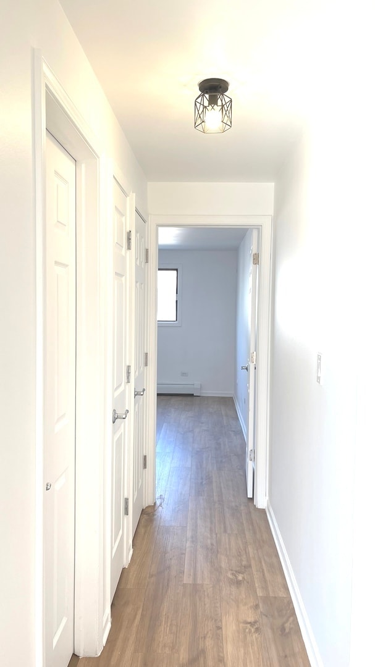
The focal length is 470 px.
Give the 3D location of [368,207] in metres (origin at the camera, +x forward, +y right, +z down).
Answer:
(1.33, 0.51, -0.36)

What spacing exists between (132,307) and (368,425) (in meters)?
1.60

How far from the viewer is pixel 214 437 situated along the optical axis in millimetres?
5258

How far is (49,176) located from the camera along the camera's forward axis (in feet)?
5.12

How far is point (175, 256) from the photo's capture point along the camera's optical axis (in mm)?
7641

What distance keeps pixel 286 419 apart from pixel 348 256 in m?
1.28

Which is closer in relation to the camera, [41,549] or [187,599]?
[41,549]

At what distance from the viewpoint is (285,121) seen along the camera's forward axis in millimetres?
2180

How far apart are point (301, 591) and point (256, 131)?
7.06 ft

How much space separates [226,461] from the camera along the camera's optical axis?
175 inches

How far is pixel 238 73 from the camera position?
5.69 ft

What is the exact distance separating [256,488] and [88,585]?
1755 mm

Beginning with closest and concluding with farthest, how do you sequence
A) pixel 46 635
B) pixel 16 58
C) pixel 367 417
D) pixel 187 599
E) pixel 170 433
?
1. pixel 16 58
2. pixel 367 417
3. pixel 46 635
4. pixel 187 599
5. pixel 170 433

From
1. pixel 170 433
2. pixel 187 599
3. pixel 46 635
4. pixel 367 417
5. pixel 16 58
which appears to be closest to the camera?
pixel 16 58

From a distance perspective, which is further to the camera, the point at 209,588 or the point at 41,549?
the point at 209,588

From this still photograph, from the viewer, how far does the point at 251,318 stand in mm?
3574

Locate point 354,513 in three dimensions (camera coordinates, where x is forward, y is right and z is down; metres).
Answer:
(1.35, 0.48, 0.52)

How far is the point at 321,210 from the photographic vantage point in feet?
6.23

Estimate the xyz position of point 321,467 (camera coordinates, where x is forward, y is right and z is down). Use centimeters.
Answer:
(179, 51, 51)

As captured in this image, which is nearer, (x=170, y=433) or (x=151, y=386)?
(x=151, y=386)

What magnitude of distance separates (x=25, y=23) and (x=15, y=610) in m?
1.34

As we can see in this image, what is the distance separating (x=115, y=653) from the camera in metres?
1.93

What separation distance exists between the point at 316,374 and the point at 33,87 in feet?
4.59
